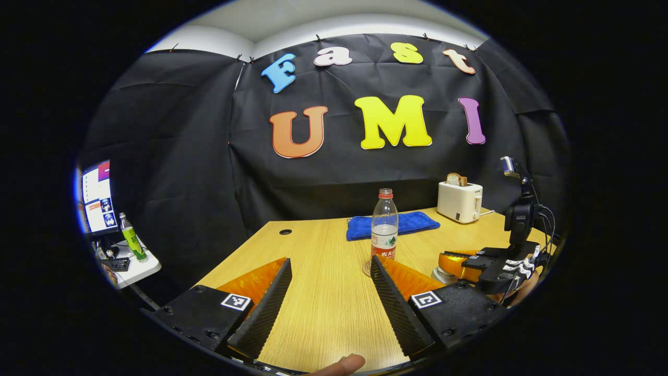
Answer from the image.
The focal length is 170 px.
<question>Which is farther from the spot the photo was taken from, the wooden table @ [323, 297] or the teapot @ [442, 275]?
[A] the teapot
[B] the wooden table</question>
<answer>[B] the wooden table</answer>
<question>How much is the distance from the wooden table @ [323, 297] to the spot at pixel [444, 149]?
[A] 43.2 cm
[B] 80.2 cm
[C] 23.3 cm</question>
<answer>[B] 80.2 cm</answer>
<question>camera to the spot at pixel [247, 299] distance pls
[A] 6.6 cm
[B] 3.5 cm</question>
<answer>[A] 6.6 cm</answer>
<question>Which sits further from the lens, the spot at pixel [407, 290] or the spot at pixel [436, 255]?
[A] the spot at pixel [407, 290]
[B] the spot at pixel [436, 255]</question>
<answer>[B] the spot at pixel [436, 255]</answer>
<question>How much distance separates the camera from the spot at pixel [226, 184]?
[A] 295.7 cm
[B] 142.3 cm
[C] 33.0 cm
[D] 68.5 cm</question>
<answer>[D] 68.5 cm</answer>
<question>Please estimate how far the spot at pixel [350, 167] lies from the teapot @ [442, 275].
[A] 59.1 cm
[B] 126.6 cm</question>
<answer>[A] 59.1 cm</answer>
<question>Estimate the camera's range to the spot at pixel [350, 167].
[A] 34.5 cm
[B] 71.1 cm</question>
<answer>[B] 71.1 cm</answer>
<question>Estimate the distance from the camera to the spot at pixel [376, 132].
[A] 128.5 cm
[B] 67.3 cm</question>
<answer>[B] 67.3 cm</answer>
